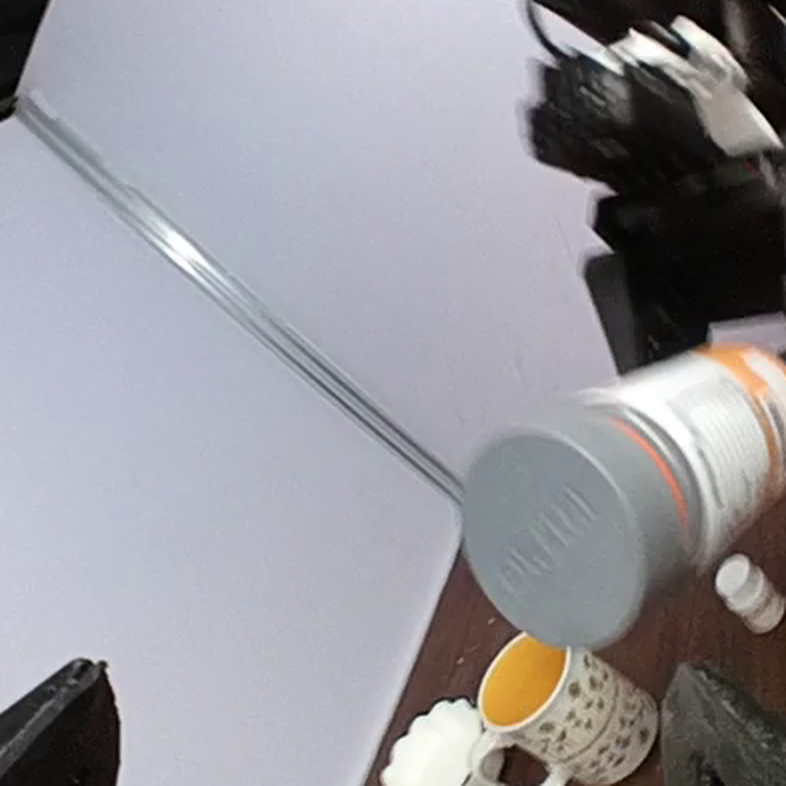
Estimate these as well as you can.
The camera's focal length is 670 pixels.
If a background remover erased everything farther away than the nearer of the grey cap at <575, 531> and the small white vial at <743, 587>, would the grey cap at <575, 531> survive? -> yes
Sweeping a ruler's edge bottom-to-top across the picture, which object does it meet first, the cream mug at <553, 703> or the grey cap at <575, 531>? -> the cream mug
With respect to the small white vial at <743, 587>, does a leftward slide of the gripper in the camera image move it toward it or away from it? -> away from it
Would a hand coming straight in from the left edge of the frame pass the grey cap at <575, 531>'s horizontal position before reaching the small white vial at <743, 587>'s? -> yes
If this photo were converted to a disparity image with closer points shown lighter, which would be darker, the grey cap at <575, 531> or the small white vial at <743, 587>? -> the small white vial
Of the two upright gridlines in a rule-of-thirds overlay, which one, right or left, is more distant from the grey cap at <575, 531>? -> left
